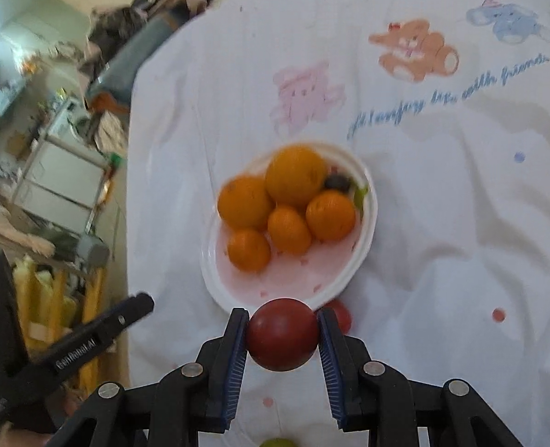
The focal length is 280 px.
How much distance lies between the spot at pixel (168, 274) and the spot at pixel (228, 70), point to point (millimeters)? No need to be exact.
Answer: 395
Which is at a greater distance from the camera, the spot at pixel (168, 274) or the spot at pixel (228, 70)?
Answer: spot at pixel (228, 70)
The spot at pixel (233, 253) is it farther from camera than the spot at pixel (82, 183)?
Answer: No
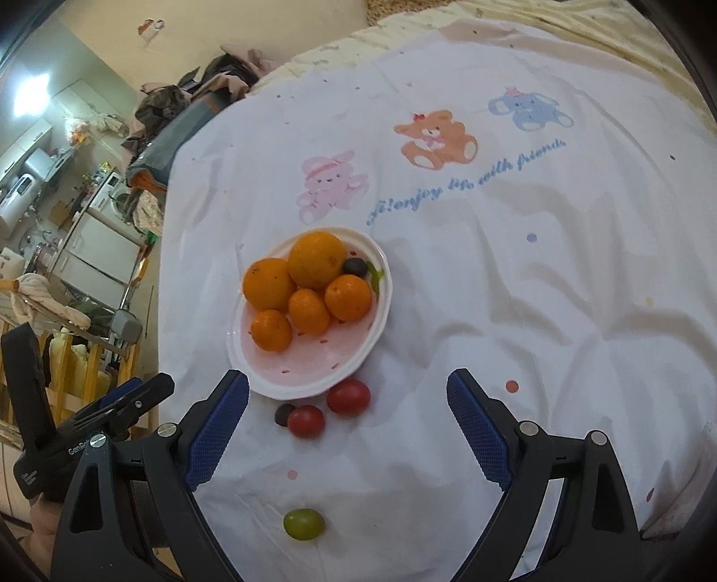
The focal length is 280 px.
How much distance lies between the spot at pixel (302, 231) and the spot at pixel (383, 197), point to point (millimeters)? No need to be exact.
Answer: 116
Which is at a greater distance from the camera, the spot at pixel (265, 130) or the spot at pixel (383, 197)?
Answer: spot at pixel (265, 130)
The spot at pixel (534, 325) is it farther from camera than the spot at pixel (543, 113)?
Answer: No
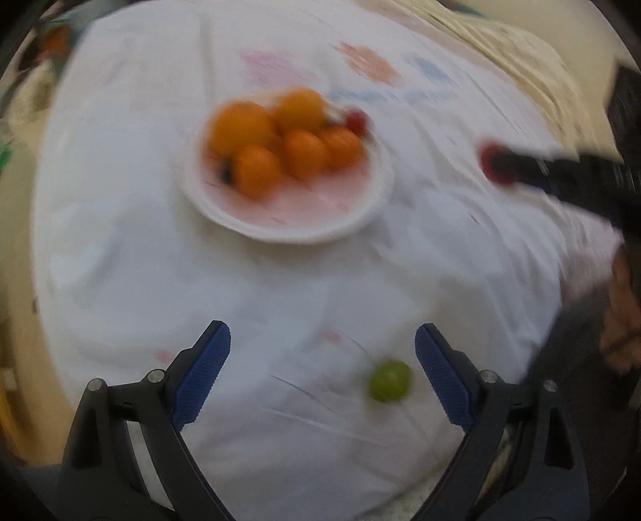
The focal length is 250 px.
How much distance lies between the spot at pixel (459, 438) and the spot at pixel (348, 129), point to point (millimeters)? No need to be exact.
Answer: 317
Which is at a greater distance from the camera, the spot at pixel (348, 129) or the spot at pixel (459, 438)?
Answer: spot at pixel (348, 129)
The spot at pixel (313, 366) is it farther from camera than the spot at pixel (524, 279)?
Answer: No
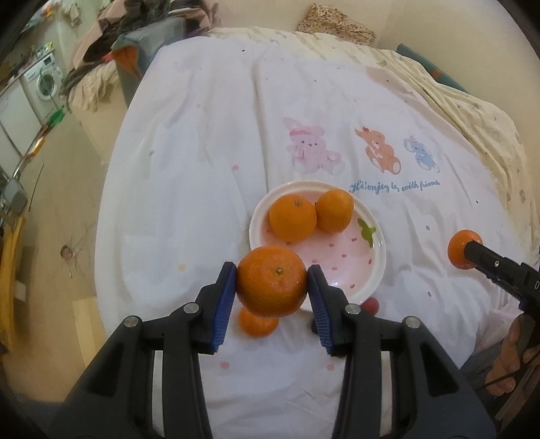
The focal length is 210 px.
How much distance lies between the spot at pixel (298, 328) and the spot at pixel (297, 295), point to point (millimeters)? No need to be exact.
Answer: 150
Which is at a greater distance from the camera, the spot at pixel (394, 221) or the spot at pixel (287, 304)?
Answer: spot at pixel (394, 221)
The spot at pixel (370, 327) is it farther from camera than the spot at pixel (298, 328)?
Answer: No
